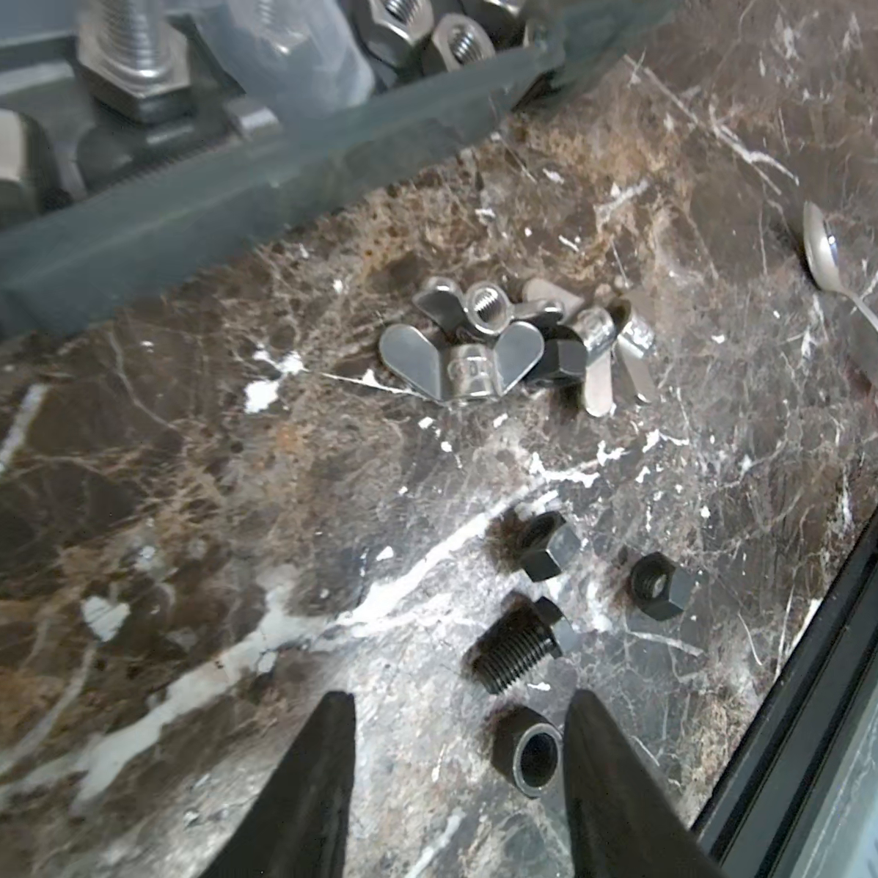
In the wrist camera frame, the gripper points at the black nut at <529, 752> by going down.
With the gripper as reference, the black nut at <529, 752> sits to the right.
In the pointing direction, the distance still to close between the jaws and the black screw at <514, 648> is 52mm.
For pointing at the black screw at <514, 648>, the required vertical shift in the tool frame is down.
